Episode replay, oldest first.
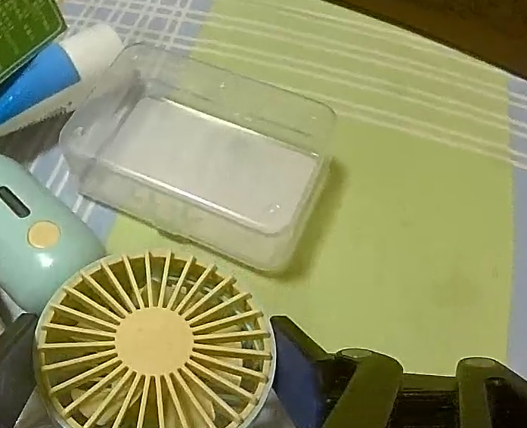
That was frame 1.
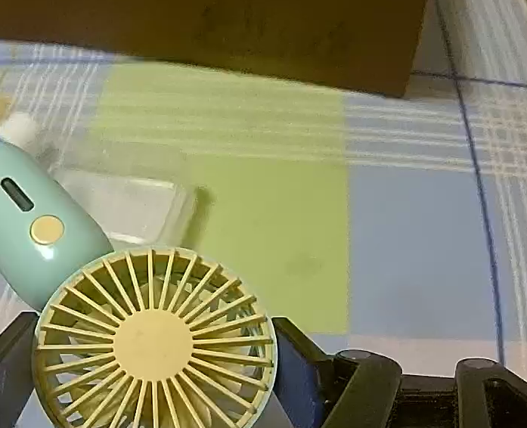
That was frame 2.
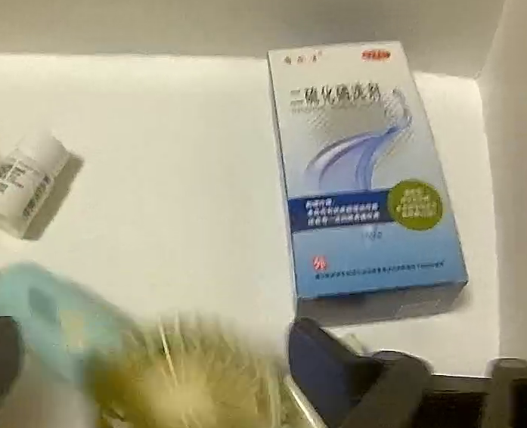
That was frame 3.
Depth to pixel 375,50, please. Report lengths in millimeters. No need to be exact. 251
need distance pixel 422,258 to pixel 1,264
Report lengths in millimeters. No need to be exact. 188
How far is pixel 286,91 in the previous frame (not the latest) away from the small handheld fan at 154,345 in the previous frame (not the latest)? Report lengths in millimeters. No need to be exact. 240
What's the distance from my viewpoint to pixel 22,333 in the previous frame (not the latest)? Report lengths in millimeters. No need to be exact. 117
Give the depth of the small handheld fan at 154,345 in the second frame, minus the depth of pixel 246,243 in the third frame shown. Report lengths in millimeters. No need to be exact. -127
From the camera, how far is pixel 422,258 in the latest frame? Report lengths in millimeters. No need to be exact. 203
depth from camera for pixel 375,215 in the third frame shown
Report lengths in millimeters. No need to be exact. 211
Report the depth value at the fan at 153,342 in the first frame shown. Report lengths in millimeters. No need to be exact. 126
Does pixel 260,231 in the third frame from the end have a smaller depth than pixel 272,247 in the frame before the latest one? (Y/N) Y
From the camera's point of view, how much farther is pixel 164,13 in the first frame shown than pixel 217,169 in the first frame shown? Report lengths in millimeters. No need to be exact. 45
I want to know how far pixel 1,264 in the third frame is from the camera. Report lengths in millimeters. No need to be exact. 248
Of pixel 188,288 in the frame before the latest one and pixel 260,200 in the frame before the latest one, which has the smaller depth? pixel 188,288 in the frame before the latest one
